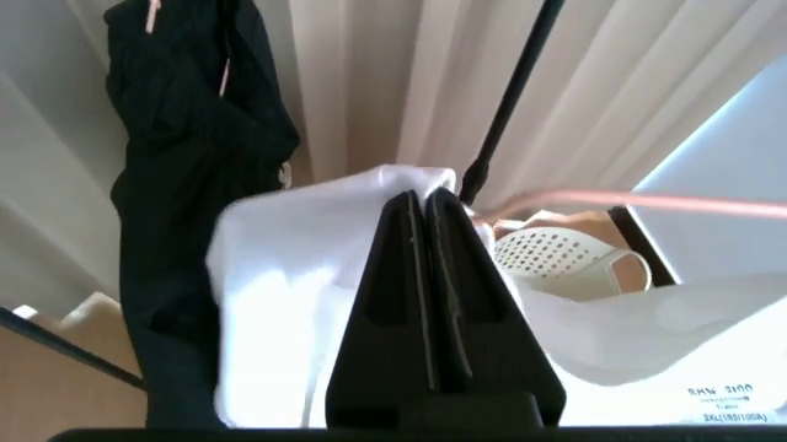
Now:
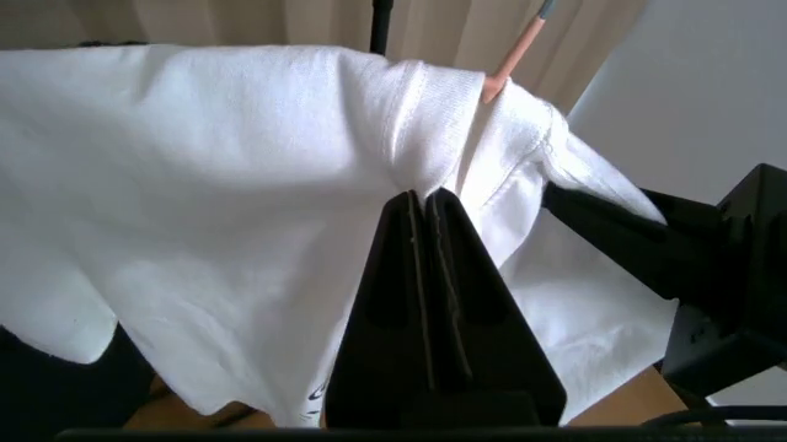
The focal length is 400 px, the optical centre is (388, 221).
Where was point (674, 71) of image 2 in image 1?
out of view
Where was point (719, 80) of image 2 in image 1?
out of view
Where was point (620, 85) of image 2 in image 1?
[774, 101]
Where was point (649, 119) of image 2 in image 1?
out of view
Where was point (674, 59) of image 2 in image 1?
out of view
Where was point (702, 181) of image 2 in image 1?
out of view
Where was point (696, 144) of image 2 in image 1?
out of view
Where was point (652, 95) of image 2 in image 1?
out of view
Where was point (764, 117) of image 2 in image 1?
out of view
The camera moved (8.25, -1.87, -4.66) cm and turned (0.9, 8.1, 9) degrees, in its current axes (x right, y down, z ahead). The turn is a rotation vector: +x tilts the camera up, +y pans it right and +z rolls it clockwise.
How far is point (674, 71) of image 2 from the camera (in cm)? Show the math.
Match in image 1: out of view, so can't triangulate
Depth by eye ≈ 104.7 cm
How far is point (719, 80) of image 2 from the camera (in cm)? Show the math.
Match in image 1: out of view, so can't triangulate
Depth by eye ≈ 95.8 cm
